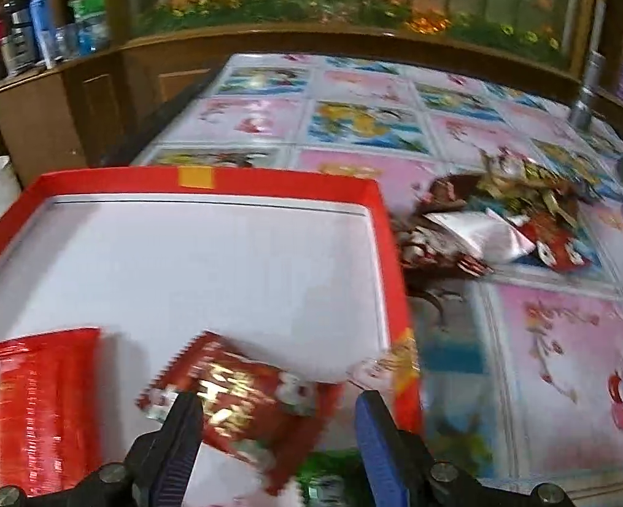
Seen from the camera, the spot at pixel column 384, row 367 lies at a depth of 15 centimetres.
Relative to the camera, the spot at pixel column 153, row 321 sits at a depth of 18 centimetres.
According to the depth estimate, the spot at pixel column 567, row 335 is 20 centimetres from the camera.
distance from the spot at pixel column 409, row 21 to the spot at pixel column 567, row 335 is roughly 135 centimetres
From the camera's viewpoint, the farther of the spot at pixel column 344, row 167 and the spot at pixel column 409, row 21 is the spot at pixel column 409, row 21.
